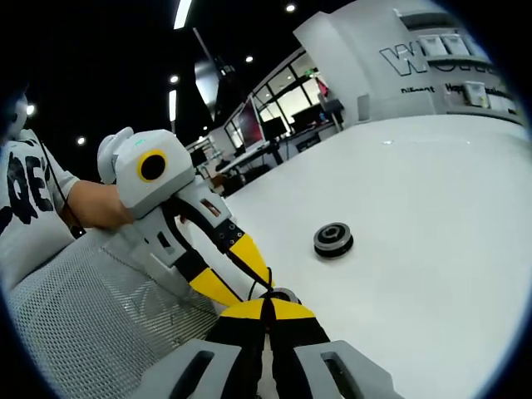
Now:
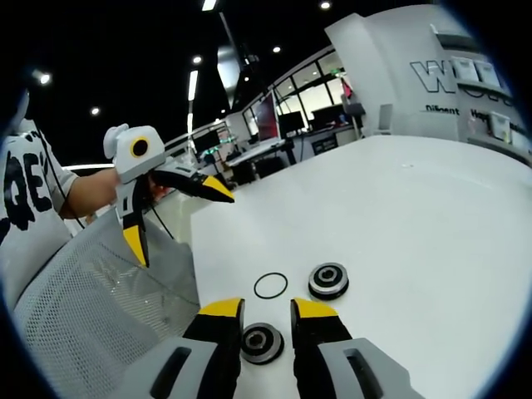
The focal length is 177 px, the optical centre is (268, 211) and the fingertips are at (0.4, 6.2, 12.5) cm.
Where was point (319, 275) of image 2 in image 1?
[323, 234]
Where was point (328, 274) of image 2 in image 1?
[331, 231]
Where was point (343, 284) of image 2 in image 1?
[347, 239]
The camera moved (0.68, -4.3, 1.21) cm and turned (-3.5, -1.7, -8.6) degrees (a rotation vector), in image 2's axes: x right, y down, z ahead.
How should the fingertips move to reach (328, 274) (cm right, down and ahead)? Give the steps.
Same point in image 1: (331, 231)
Lens distortion: too large to triangulate
Estimated depth ≈ 16.9 cm
Right of the camera ≈ 6.4 cm
Down from the camera ≈ 6.7 cm
From the fingertips = (right, down, depth) − fingertips = (6.4, 6.7, 16.9) − (0.4, 6.2, 12.5) = (6.0, 0.5, 4.4) cm
Between the fingers? no
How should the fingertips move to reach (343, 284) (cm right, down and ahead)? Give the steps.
Same point in image 1: (347, 239)
Lens distortion: too large to triangulate
Estimated depth ≈ 15.3 cm
Right of the camera ≈ 7.5 cm
Down from the camera ≈ 7.3 cm
From the fingertips = (right, down, depth) − fingertips = (7.5, 7.3, 15.3) − (0.4, 6.2, 12.5) = (7.1, 1.1, 2.8) cm
Between the fingers? no
